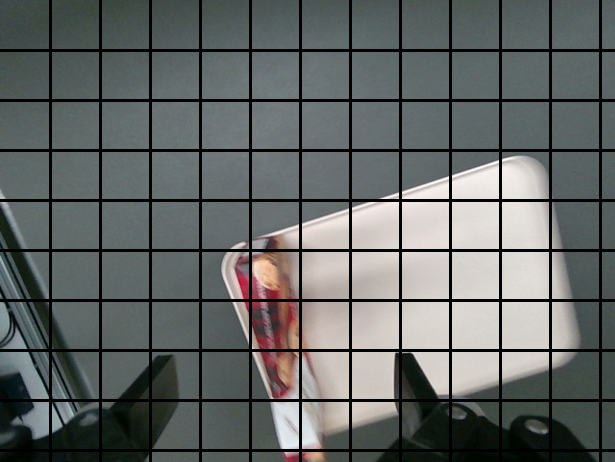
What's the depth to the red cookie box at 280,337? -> 30.4cm
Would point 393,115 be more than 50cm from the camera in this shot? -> Nope
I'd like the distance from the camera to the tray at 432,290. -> 42.3cm
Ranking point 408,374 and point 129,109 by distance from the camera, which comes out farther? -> Point 129,109
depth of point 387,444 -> 46.4cm
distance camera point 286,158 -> 39.4cm
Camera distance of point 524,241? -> 41.2cm
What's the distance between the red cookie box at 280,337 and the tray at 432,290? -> 20.3cm
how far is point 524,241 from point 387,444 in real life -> 29.5cm
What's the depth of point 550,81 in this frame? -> 38.1cm
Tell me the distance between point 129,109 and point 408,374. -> 38.6cm
